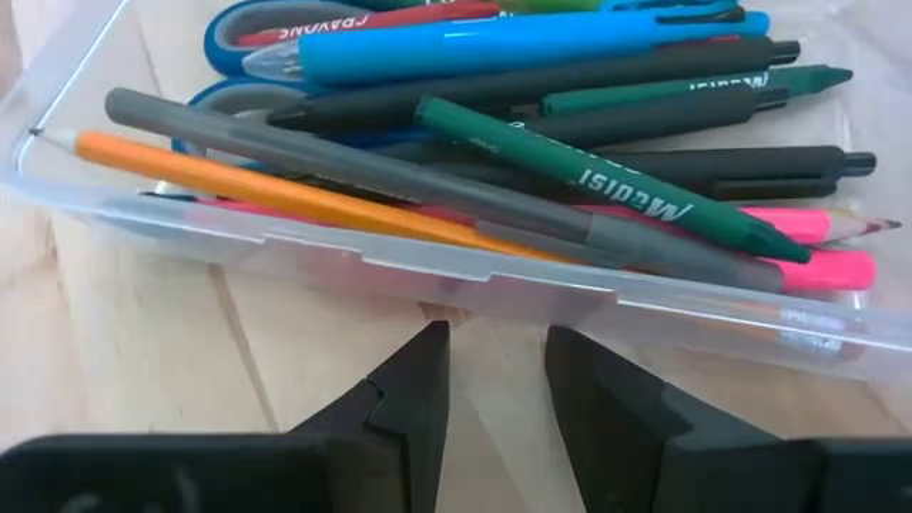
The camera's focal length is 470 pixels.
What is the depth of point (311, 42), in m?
0.12
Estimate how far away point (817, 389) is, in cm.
10.8
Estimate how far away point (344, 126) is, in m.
0.12
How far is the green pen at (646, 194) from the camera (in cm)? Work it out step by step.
Actual size ≈ 9.7 cm
Opposite edges: (419, 105), (808, 258)
Size in the image = sqrt((808 - 419)^2 + (258 - 105)^2) = 418 px
Distance from the camera = focal length * actual size / size in the image = 470 * 9.7 / 418 = 10.9 cm
